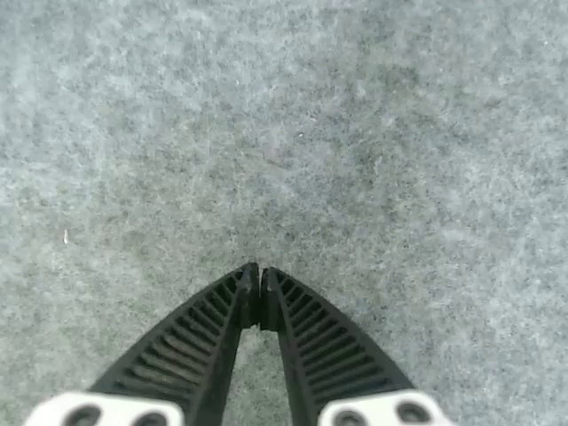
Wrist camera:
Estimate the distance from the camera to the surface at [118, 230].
approximately 13.1cm

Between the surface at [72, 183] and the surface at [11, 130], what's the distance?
approximately 2.5cm

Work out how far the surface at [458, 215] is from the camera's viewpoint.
approximately 14.6cm

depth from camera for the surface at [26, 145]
approximately 12.9cm

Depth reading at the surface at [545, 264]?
approximately 15.0cm

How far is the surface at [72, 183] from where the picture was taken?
approximately 13.0cm

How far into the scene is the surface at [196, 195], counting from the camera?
approximately 13.5cm

